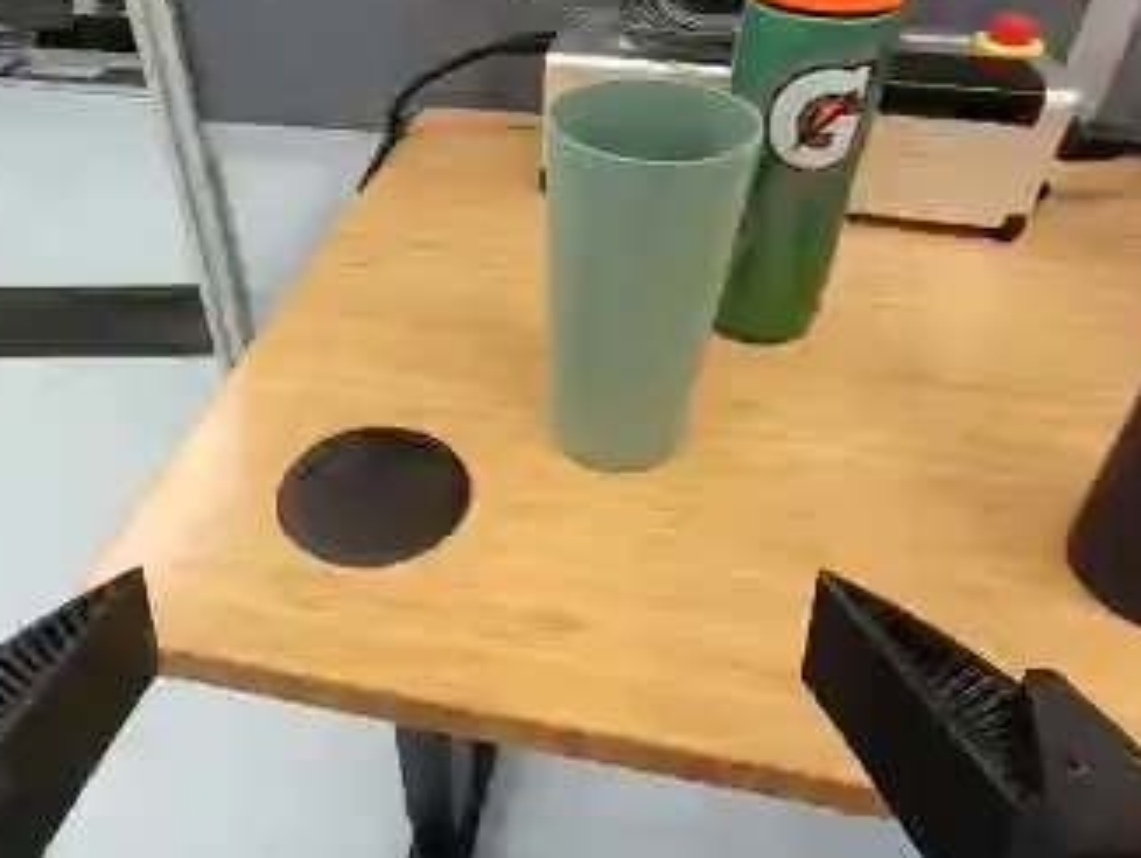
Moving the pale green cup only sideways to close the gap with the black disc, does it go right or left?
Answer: left
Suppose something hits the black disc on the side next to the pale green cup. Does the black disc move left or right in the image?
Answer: left
